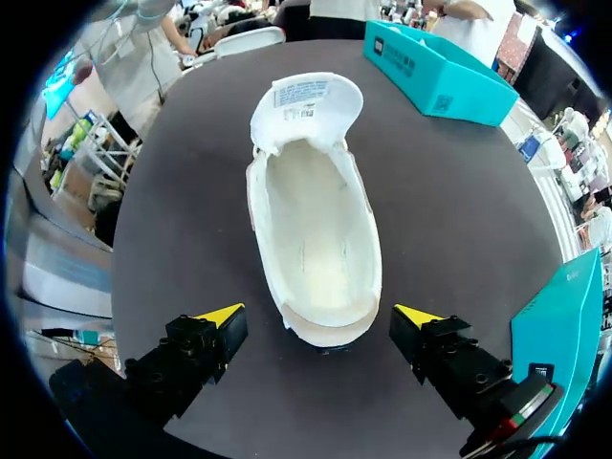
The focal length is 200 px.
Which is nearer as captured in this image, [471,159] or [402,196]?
[402,196]

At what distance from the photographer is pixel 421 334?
6.9cm

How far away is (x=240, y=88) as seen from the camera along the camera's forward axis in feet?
1.18

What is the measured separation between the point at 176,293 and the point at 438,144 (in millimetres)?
471

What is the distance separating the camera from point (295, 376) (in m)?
0.18

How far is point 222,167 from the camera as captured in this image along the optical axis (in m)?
0.27

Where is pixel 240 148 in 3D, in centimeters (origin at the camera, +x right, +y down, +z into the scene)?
(-12.6, -13.8, 28.2)

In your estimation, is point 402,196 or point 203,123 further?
point 203,123

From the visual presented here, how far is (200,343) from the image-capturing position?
0.199ft

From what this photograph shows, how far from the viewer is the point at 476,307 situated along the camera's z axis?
0.20 meters

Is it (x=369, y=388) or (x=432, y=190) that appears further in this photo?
(x=432, y=190)

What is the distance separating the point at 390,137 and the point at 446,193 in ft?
0.42

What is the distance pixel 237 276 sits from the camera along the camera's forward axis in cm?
21.5

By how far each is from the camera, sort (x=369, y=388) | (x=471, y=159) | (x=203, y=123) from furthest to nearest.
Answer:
(x=203, y=123), (x=471, y=159), (x=369, y=388)

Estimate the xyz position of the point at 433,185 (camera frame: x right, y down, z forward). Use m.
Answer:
(0.168, -0.073, 0.256)

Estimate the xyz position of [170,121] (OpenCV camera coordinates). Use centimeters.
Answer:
(-36.7, -28.0, 33.5)

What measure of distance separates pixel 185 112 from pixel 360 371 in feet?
1.99

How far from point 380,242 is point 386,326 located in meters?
0.10

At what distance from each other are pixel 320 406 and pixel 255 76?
2.179 ft

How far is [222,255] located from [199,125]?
0.29 metres

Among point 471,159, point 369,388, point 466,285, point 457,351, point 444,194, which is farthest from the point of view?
point 471,159

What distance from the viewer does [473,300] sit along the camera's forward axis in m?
0.20

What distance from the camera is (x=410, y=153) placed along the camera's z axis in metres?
0.28
